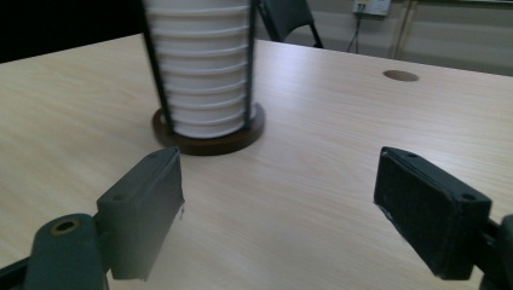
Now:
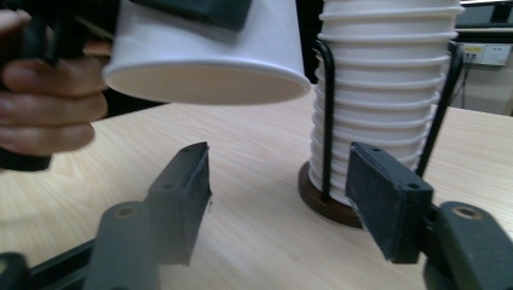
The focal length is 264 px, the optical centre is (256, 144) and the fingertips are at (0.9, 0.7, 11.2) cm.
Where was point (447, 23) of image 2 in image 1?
out of view
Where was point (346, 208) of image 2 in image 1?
[194, 140]
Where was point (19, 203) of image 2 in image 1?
out of view
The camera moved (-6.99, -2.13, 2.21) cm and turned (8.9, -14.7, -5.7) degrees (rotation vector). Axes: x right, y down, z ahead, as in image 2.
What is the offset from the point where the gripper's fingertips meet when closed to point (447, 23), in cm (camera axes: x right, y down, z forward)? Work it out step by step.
Match in image 1: out of view, so can't triangulate
Estimated depth ≈ 15.3 cm
Right of the camera ≈ 11.2 cm
Down from the camera ≈ -7.1 cm
From the fingertips = (right, down, depth) - fingertips = (11.2, -7.1, 15.3) - (0.9, 0.7, 11.2) = (10.3, -7.8, 4.1) cm
Between the fingers? no
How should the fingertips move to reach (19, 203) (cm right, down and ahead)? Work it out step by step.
Match in image 1: out of view, so can't triangulate
Estimated depth ≈ 23.7 cm
Right of the camera ≈ -21.4 cm
Down from the camera ≈ 5.4 cm
From the fingertips = (right, down, depth) - fingertips = (-21.4, 5.4, 23.7) - (0.9, 0.7, 11.2) = (-22.3, 4.7, 12.5) cm
Between the fingers? no
